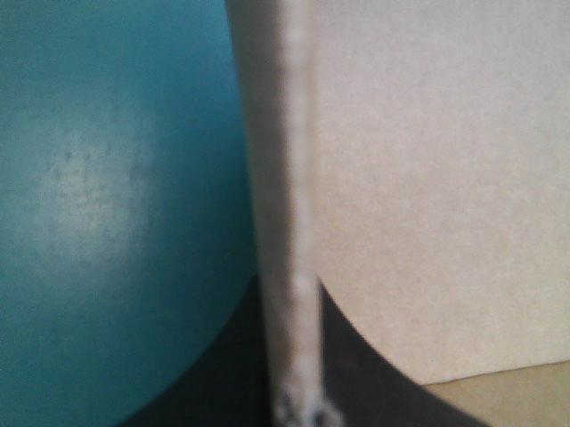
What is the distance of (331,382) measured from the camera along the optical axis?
0.226 feet

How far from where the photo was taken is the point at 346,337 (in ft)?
0.27

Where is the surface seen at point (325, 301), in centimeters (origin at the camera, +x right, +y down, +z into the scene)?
(1.0, 2.5, 9.9)

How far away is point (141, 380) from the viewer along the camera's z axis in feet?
0.62

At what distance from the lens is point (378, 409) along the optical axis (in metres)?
0.06

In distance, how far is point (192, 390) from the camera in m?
0.07

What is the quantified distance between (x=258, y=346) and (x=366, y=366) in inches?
0.79

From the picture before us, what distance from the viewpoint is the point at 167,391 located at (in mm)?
68

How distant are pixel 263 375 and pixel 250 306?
2.4cm

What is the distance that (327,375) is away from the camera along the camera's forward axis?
0.07m

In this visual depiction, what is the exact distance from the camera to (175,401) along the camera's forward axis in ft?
0.21

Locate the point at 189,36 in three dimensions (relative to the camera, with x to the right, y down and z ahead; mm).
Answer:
(-39, -67, 189)

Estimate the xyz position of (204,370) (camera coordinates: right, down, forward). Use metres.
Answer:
(-0.013, 0.030, 0.074)

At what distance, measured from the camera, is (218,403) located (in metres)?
0.06

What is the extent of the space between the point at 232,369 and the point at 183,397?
0.01m
